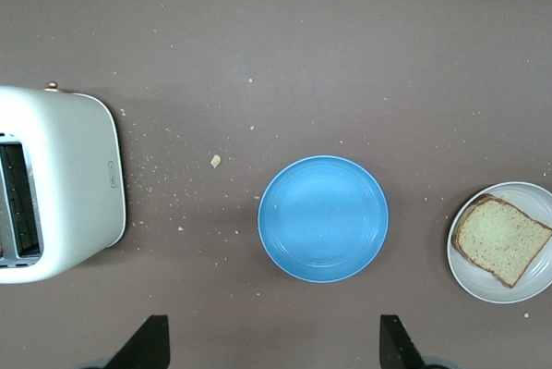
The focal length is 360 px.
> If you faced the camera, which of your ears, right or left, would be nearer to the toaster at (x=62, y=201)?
right
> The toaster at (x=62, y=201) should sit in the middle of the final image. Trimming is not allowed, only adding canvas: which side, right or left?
left
